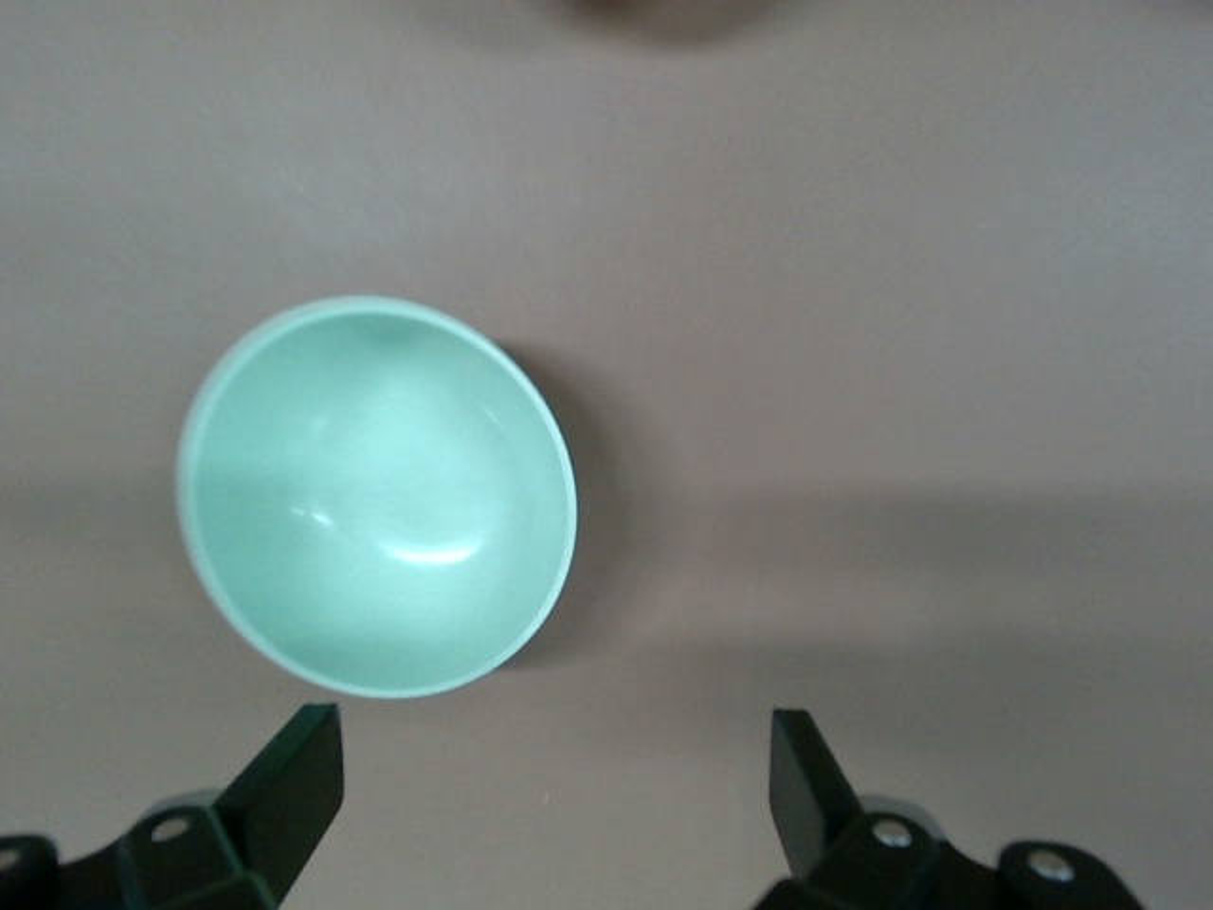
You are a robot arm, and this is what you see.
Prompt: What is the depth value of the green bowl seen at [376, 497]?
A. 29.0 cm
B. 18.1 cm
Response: A

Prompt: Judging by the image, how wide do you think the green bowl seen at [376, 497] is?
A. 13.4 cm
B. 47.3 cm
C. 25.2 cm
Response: A

